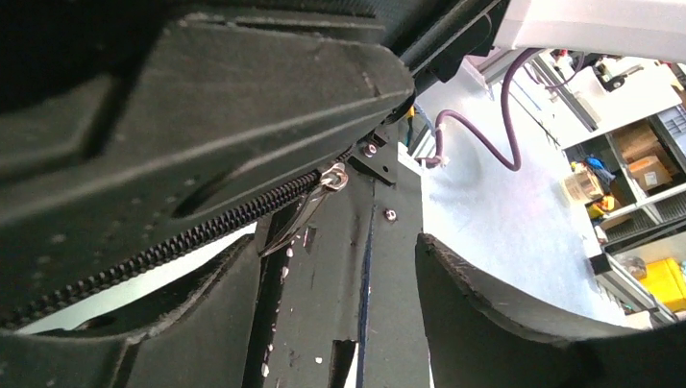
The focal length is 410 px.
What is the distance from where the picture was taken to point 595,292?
580 mm

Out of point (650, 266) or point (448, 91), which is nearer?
point (448, 91)

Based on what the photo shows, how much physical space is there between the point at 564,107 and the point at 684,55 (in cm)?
94.4

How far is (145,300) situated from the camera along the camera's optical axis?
0.089 m

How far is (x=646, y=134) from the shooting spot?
3903 millimetres

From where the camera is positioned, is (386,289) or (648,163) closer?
(386,289)

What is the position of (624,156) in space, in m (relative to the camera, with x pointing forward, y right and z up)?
(4.006, 2.751, 0.371)

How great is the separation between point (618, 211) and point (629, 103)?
0.992m

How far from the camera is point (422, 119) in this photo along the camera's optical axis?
0.444 meters

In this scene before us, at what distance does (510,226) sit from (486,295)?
1.383ft

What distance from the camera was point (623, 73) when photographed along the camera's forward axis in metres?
1.178

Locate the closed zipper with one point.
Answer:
(171,244)

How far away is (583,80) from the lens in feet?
3.831

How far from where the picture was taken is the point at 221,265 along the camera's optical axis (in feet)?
0.363

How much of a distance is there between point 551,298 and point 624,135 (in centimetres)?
453.3

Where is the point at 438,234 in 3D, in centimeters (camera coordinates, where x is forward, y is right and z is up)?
(35.9, 8.3, -3.5)

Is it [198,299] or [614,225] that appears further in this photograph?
[614,225]

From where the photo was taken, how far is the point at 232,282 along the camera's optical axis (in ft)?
0.354
